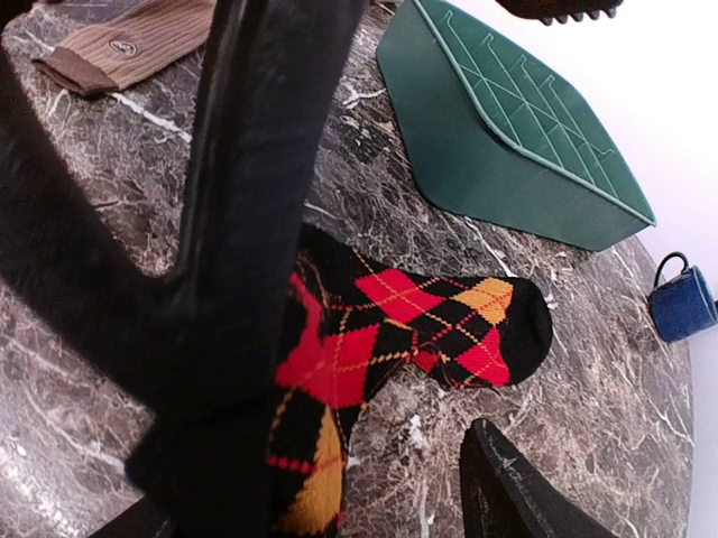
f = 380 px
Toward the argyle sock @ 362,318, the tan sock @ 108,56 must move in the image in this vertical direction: down.
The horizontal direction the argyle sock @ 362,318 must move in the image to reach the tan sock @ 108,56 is left.
